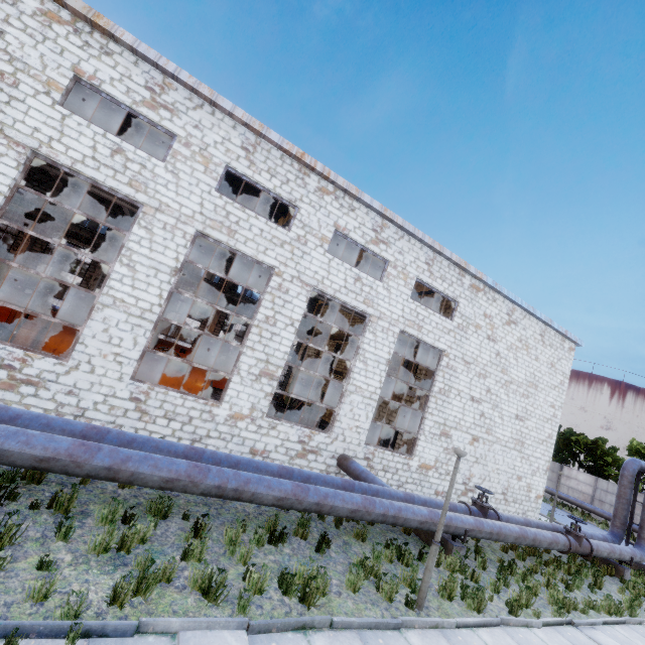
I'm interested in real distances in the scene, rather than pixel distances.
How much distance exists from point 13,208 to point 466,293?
2918 cm

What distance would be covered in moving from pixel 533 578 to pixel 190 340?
2114 inches

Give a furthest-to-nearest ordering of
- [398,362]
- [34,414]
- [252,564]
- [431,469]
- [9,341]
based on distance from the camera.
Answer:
[398,362] > [431,469] > [9,341] > [34,414] > [252,564]

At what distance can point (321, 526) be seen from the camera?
8.85m

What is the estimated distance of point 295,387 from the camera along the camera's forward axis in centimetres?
2906

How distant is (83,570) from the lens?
15.5ft

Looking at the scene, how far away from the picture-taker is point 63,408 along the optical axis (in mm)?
9039

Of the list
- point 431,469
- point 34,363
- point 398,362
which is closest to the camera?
point 34,363

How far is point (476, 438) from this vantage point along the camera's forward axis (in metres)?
16.3

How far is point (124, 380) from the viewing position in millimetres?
9664

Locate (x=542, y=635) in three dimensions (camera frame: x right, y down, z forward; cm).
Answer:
(503, 715, 737)

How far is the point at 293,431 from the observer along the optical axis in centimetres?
1202

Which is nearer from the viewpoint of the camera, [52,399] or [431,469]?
[52,399]

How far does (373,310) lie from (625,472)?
52.4 feet

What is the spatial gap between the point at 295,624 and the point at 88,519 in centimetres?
407

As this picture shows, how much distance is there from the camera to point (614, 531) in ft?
52.6

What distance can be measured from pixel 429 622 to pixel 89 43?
16639mm

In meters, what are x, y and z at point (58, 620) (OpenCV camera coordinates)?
(-3.12, 3.53, 3.82)

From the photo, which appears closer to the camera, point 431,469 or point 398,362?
point 431,469

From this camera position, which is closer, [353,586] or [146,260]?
[353,586]

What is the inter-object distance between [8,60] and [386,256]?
12.9 meters

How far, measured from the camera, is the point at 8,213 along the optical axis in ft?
71.2

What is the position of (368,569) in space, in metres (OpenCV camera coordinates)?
(0.99, 5.33, 6.94)
